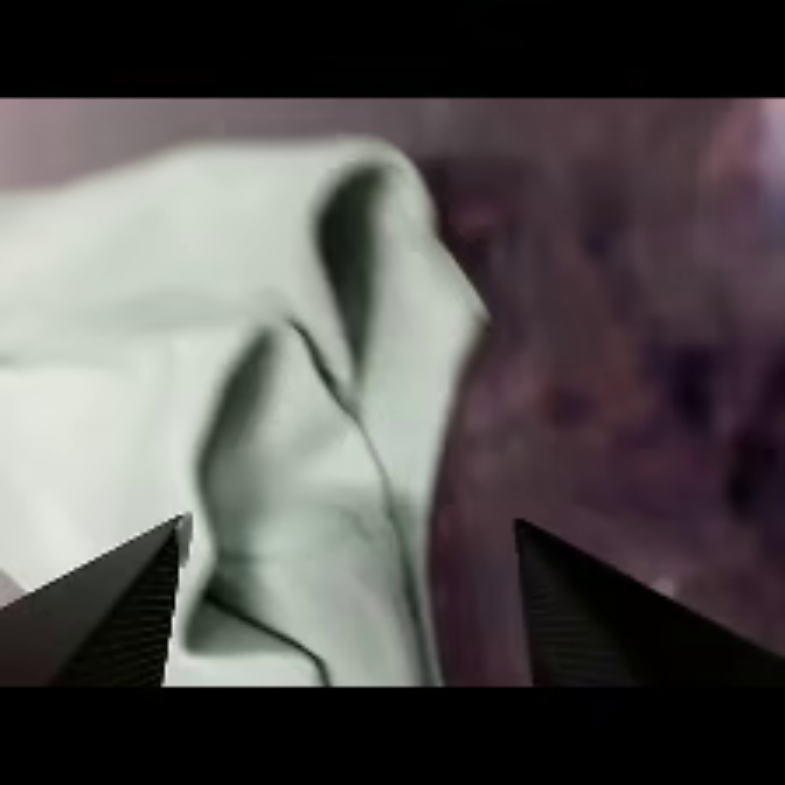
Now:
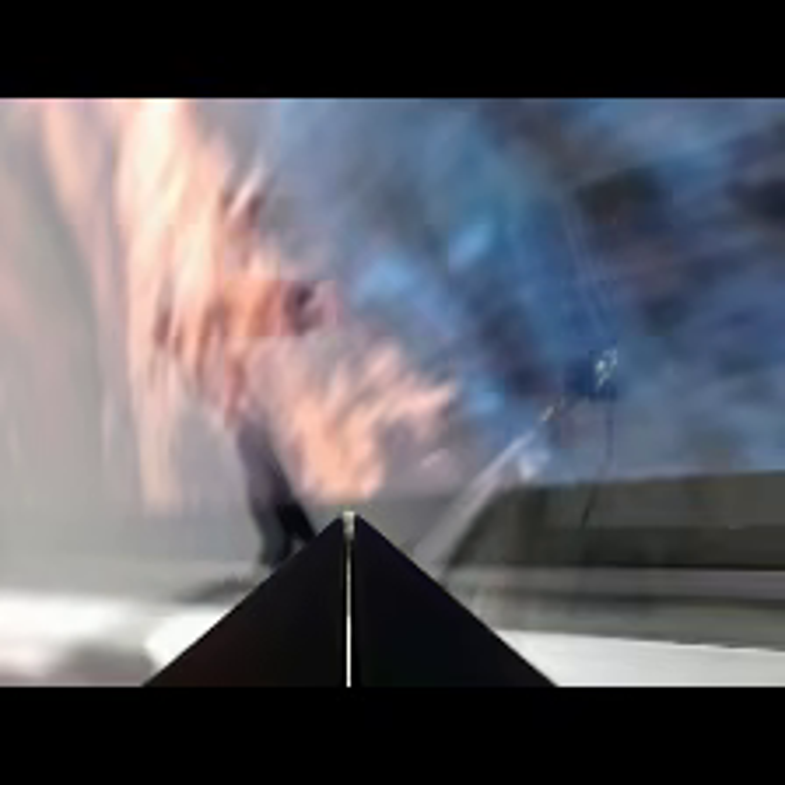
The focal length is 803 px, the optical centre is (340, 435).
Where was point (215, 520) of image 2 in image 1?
out of view
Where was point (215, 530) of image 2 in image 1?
out of view
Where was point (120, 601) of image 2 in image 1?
out of view
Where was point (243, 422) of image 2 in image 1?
out of view
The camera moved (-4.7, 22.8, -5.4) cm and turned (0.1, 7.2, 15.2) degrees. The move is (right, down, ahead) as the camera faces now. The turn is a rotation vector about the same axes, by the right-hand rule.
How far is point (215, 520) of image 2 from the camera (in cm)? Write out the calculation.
Same point in image 1: out of view, so can't triangulate
Estimated depth ≈ 50.0 cm
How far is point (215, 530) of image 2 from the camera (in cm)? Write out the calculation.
Same point in image 1: out of view, so can't triangulate
Estimated depth ≈ 50.4 cm
